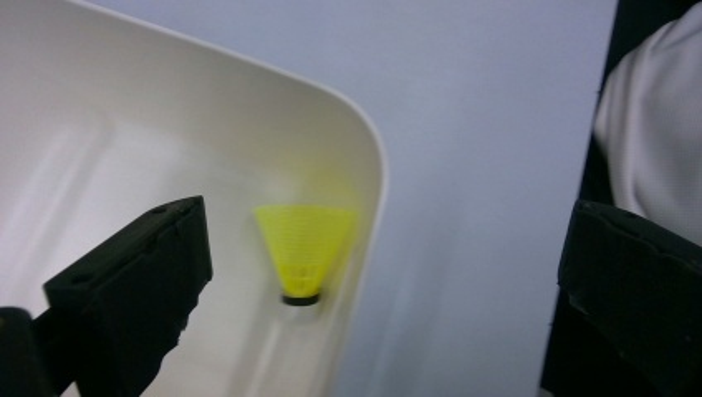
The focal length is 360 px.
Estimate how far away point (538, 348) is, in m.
0.264
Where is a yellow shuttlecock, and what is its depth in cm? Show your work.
Pixel: (308, 230)
Endpoints: (305, 205), (305, 305)
Size in the image = 305 - 205 = 100 px
Actual size ~ 7.1 cm
Depth = focal length * actual size / size in the image = 360 * 7.1 / 100 = 25.6 cm
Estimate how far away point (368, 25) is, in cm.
30.6
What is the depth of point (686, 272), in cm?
6.1
